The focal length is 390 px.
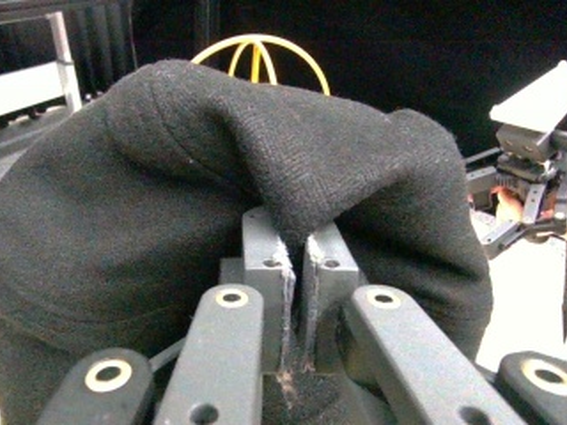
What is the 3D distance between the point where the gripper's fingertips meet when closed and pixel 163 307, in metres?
0.04

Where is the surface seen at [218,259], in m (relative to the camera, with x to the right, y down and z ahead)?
(-0.020, 0.014, 0.115)

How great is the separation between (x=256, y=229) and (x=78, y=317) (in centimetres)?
5.8

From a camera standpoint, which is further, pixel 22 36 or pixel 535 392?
pixel 22 36

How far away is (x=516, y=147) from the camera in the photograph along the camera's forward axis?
36.9 cm

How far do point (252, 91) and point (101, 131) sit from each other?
45 millimetres

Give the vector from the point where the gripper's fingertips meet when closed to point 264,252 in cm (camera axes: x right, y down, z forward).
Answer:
(-0.4, 0.1, -2.9)

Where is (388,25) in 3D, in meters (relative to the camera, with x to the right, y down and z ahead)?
(0.352, -0.629, 1.324)

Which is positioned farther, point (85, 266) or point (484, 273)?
point (484, 273)

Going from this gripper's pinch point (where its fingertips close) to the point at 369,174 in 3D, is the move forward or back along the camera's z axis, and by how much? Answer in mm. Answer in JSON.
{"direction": "back", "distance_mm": 20}

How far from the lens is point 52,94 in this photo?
162.9 centimetres

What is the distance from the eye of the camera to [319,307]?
83 millimetres

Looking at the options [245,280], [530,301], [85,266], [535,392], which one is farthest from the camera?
[530,301]

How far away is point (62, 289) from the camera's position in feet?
0.33

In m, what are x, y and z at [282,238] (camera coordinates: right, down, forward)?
(0.000, 0.006, 0.092)

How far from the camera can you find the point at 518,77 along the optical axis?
121.4cm

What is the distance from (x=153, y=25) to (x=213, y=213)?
63.87 inches

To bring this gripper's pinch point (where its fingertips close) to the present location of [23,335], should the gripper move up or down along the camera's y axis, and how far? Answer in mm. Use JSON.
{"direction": "down", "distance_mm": 30}

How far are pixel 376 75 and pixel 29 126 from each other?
5.575 feet

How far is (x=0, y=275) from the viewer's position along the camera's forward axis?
0.10 meters

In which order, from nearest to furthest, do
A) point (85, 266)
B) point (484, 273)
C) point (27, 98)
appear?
point (85, 266), point (484, 273), point (27, 98)

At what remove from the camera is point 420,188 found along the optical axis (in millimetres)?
100

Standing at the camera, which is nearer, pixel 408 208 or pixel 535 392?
pixel 535 392

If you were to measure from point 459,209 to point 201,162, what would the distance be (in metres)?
0.07

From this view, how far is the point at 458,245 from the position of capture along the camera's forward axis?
0.381 feet

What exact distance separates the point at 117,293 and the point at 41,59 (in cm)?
214.2

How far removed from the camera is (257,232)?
3.65 inches
